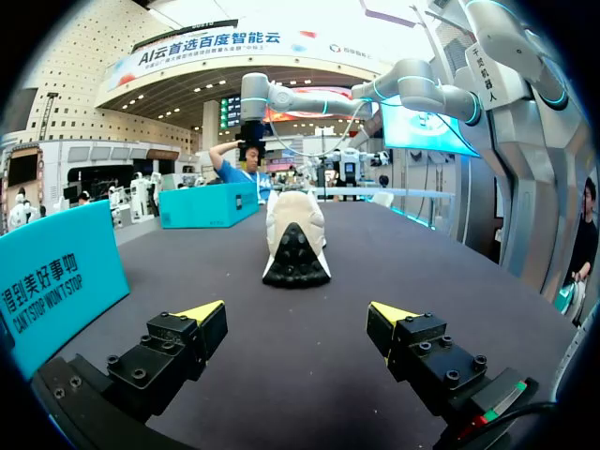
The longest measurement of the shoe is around 123 millimetres.
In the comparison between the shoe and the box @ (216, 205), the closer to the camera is the shoe.
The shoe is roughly 74 millimetres across.
